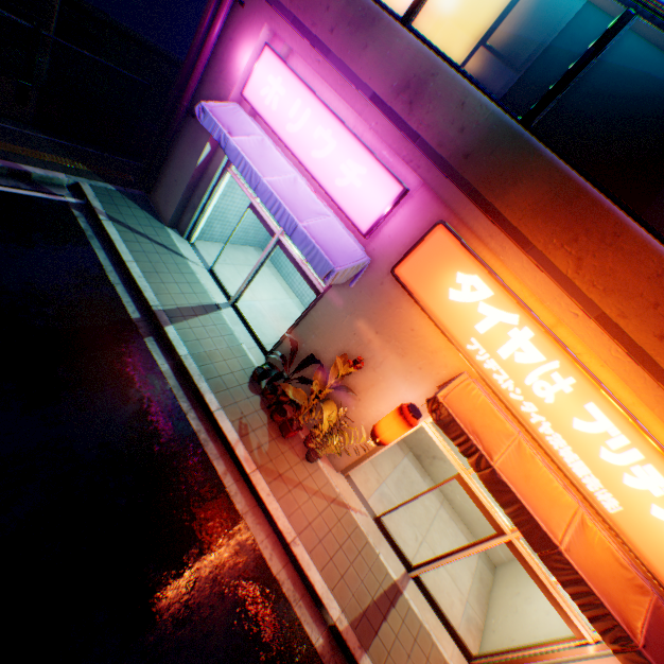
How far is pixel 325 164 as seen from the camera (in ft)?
21.9

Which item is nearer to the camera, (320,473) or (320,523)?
(320,523)

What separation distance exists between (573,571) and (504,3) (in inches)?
329

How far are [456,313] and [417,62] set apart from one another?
409 centimetres

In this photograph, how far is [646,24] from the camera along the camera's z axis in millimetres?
4124

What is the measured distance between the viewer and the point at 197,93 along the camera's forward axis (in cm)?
824

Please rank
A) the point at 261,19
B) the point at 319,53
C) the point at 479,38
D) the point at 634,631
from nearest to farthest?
the point at 634,631
the point at 479,38
the point at 319,53
the point at 261,19

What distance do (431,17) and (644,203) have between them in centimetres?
460

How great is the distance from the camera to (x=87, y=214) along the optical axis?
8212mm

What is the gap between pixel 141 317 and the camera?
728cm

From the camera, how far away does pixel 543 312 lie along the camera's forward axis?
516 centimetres

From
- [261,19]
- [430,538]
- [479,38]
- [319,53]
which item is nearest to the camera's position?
[479,38]

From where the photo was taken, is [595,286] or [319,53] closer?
[595,286]

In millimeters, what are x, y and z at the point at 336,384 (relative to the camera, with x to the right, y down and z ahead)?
(105, 1143, 7391)

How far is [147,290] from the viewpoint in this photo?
25.0 ft

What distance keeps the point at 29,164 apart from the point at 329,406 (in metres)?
8.78

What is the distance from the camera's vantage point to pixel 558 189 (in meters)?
4.65

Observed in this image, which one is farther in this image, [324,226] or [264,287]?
[264,287]

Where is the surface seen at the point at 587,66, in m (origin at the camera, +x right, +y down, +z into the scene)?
(3.33, -3.47, 4.43)

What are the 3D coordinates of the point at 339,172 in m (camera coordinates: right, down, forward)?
(0.15, -3.06, 6.51)

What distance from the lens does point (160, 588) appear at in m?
4.63

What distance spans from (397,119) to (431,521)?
8.97 m

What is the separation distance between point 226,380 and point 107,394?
2.20 meters
